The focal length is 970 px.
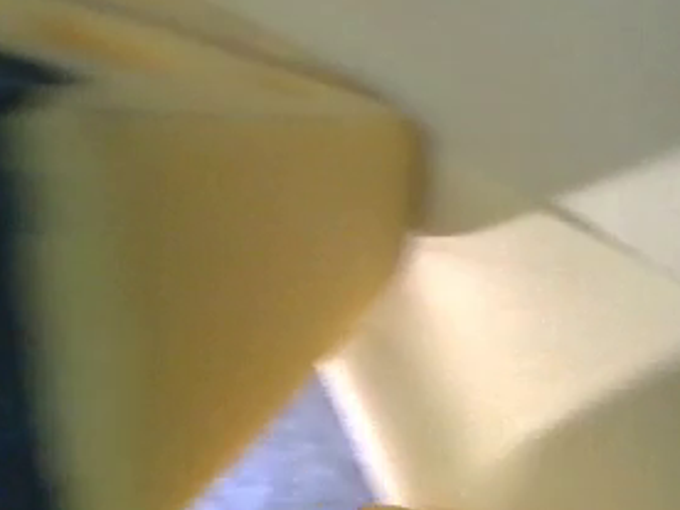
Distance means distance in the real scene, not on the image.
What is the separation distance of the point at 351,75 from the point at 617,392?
3.6 cm

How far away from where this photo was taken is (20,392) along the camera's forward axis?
5.8 centimetres

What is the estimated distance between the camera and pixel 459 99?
79mm

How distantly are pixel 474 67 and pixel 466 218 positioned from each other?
13mm

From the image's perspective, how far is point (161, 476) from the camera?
6.5 centimetres

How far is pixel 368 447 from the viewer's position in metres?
0.101

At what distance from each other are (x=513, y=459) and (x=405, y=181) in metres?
0.027

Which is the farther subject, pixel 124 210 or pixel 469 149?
pixel 469 149

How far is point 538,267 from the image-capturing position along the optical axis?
3.12 inches

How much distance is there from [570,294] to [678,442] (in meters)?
0.014

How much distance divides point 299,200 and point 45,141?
22mm

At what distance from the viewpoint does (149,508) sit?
0.213ft

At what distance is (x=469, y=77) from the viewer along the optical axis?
0.255ft

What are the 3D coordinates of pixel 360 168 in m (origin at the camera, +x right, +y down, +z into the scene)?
(0.002, -0.007, 0.076)

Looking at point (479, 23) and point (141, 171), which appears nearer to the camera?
point (141, 171)

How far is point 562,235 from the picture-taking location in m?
0.077

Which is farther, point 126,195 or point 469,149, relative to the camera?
point 469,149

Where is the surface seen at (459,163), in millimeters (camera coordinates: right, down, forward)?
(10, -8, 81)

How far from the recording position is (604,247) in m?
0.075

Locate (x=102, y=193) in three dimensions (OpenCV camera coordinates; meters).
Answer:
(-0.013, -0.004, 0.054)
